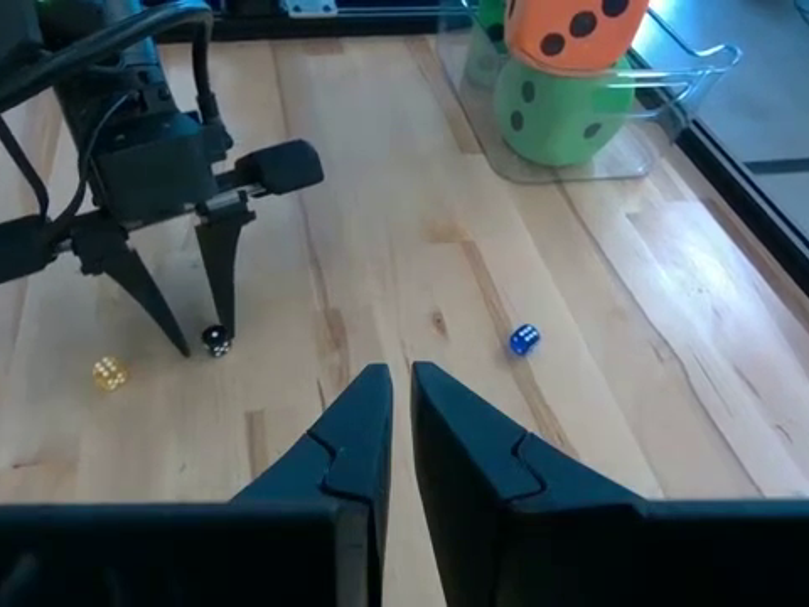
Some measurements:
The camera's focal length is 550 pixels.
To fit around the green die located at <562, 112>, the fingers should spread 4 in.
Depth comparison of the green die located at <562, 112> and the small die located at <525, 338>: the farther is the green die.
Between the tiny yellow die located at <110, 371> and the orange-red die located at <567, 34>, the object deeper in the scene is the orange-red die.
